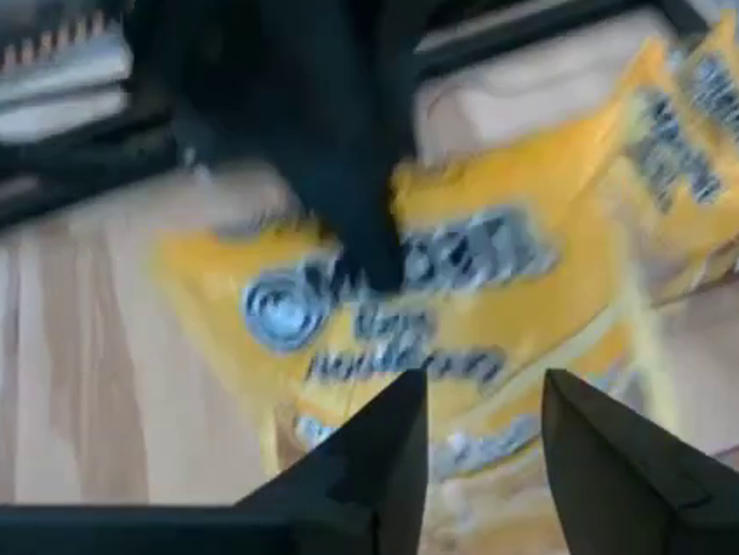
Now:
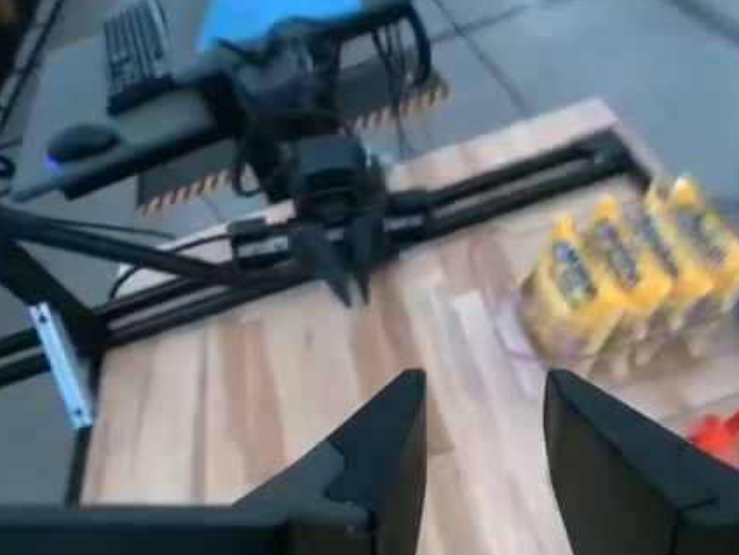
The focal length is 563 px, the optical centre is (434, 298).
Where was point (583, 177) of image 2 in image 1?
[591, 8]
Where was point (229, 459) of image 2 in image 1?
[51, 461]
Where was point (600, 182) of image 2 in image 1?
[611, 21]
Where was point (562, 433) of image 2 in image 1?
on the gripper
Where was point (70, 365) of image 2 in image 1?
out of view
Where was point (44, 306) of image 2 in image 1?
out of view
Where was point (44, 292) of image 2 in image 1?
out of view
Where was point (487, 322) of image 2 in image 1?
hidden
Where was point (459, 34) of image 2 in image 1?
out of view
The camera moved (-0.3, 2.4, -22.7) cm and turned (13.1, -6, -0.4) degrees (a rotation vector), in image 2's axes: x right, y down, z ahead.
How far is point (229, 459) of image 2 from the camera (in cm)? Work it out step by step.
In image 1: (51, 461)
Lens distortion: small
Without the rotation = (51, 461) rotated by (-13.1, 6, 0.4) degrees = (99, 594)
Parallax in y = 594 - 459 = 135 px
Pixels from centre = 594 - 298 = 296 px
Depth = (focal length × move down - pixels from centre × move ahead) / parallax = (563 × 2.4 - 296 × (-22.7)) / 135 = (1351.2 - (-6719.2)) / 135 = 8070.4 / 135 = 59.8 cm
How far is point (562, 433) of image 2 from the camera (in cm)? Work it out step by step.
In image 1: it moves with the camera, so can't triangulate
Depth ≈ 9.6 cm
